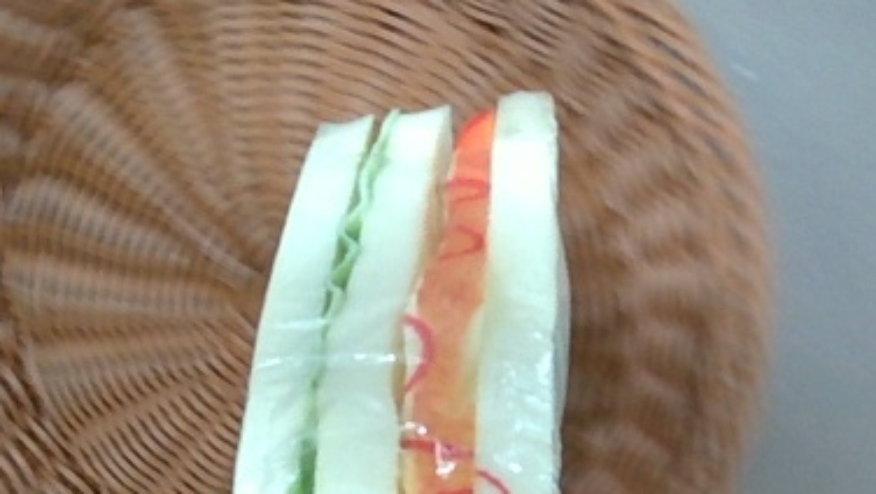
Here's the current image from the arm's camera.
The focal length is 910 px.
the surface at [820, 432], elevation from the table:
0.000 metres.
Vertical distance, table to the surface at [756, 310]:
0.061 metres.
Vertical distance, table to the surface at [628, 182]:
0.028 metres.
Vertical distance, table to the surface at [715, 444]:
0.061 metres.
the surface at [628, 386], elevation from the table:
0.025 metres.
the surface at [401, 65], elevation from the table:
0.017 metres.
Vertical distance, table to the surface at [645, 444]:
0.037 metres.
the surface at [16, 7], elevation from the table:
0.038 metres.
